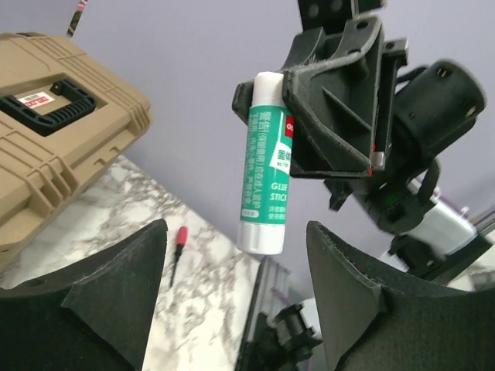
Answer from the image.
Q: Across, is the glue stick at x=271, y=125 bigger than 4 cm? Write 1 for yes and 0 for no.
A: 0
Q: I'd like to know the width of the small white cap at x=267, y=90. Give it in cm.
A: My estimate is 1.1 cm.
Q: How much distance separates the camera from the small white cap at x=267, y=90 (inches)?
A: Maybe 4.8 in.
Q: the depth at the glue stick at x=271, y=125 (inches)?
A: Looks like 4.7 in.
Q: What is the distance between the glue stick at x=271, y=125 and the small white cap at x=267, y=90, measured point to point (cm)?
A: Estimated: 1.4 cm.
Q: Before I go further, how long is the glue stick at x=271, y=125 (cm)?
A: My estimate is 7.3 cm.
